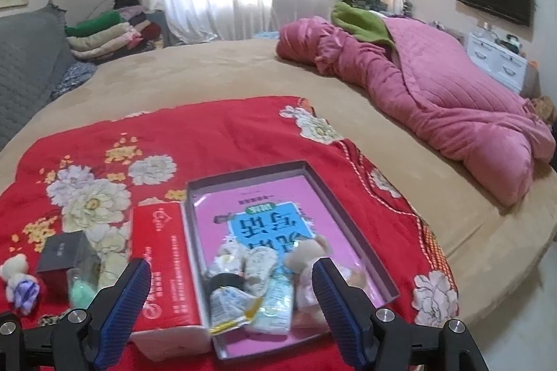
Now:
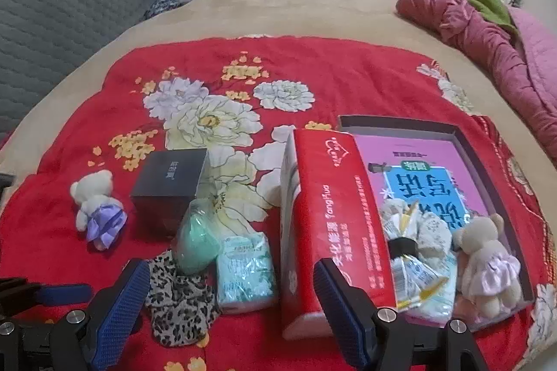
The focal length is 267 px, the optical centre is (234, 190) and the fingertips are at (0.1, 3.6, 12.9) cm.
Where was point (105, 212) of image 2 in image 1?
[23, 286]
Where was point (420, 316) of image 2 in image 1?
[258, 332]
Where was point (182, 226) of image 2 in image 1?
[69, 290]
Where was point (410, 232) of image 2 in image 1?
[230, 267]
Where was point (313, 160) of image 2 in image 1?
[140, 230]
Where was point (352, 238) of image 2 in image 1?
[163, 281]
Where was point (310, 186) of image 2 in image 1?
[135, 249]
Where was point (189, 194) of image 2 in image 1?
[70, 266]
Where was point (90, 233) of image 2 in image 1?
[16, 303]
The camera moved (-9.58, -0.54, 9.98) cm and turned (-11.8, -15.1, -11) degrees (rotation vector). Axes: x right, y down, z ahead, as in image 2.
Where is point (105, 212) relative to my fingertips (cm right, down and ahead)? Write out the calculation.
In image 1: (23, 286)
Lens distortion: too large to triangulate
Estimated depth: about 28.2 cm
Right of the camera: about -14.8 cm
Down from the camera: about 2.5 cm
Offset = (right, down, depth) - fingertips = (-14.8, 2.5, 28.2) - (0.1, 3.6, 12.9) = (-14.9, -1.1, 15.3) cm
Is that point where the fingertips would close? no
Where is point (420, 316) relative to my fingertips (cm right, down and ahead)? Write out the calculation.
In image 1: (258, 332)
Lens distortion: too large to triangulate
Estimated depth: about 17.8 cm
Right of the camera: about 16.8 cm
Down from the camera: about 11.4 cm
Offset = (right, down, depth) - fingertips = (16.8, 11.4, 17.8) - (0.1, 3.6, 12.9) = (16.7, 7.8, 4.9) cm
Is that point where the fingertips would close? no
